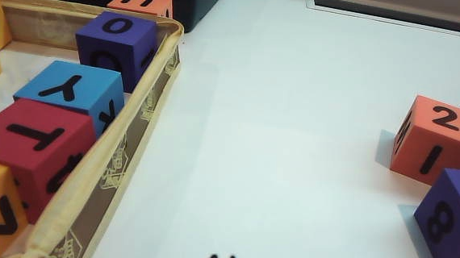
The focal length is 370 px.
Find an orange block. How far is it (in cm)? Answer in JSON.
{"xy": [437, 139], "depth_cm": 28.1}
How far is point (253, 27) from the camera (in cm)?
49.7
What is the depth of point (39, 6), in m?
0.355
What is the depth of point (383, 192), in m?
0.292
